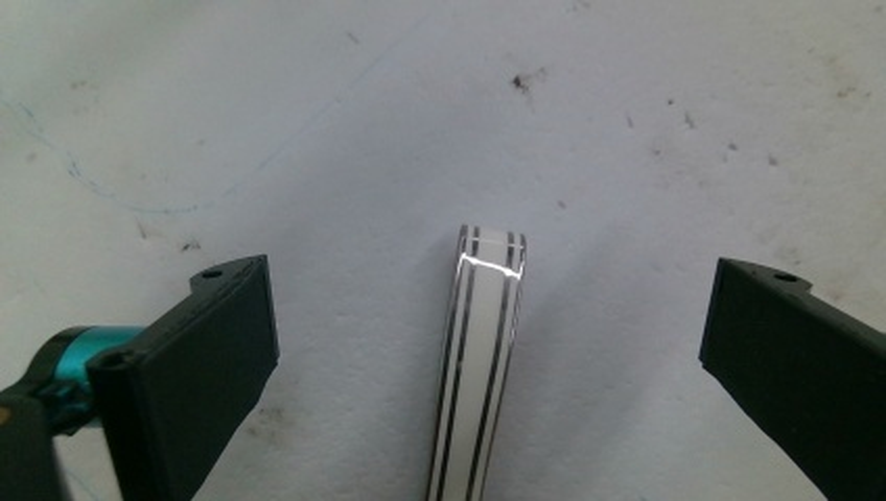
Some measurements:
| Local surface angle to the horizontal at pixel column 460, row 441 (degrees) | 10 deg |
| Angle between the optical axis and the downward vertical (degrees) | 14 deg |
